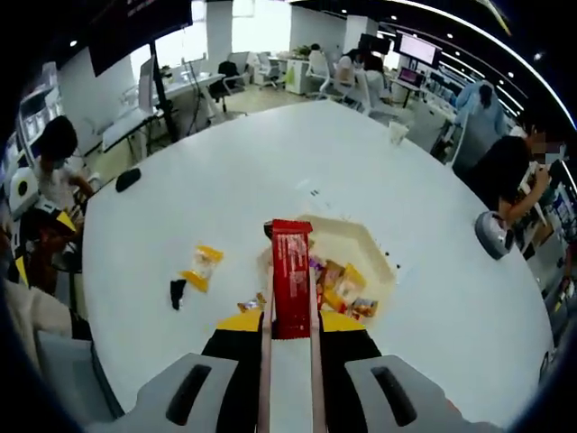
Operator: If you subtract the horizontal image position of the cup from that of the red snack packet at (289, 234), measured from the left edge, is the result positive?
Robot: No.
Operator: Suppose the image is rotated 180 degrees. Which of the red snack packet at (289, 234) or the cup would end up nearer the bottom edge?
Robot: The cup.
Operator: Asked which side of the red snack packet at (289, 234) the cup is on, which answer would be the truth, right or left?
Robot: Right.
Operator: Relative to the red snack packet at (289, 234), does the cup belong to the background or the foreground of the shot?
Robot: The background.
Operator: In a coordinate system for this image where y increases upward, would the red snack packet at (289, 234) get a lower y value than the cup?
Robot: Yes.
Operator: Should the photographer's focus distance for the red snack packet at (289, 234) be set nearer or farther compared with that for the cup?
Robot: Nearer.
